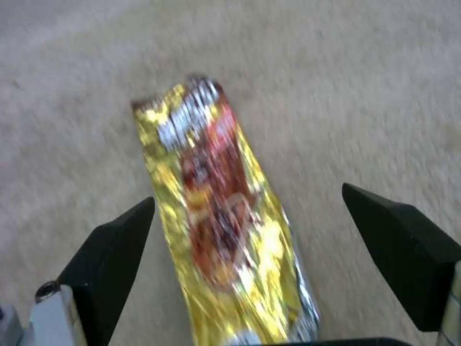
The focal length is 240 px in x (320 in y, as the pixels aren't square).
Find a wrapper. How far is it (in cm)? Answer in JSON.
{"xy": [226, 227], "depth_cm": 14.3}
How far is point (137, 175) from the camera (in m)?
0.177
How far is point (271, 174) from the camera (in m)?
0.169
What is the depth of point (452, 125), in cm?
17.5
